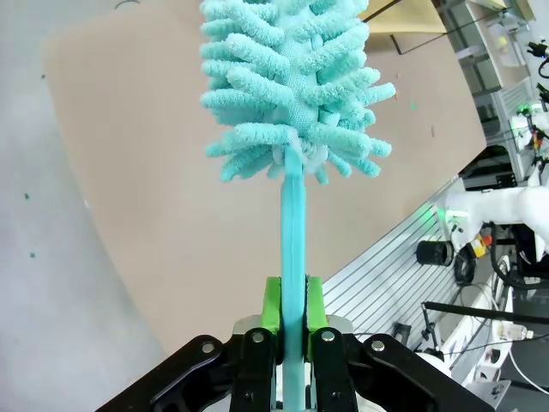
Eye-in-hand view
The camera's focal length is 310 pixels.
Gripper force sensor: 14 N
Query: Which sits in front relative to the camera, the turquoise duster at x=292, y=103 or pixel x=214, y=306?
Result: The turquoise duster at x=292, y=103
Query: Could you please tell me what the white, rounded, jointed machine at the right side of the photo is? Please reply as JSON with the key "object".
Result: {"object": "robot arm"}
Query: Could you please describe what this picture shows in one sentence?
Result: A gripper with black arms and green fingertips holds a fluffy turquoise duster upright above a brown surface, with a white robot arm and other equipment on the right.
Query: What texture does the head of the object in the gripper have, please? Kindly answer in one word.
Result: Fluffy
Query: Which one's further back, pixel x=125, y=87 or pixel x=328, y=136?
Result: Pixel x=125, y=87
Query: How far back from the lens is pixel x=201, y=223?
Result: 47.1 cm
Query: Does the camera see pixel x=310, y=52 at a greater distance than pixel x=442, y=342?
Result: No
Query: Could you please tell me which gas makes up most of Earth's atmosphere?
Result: Nitrogen makes up most of Earth's atmosphere.
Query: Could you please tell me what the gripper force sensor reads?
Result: 14 N
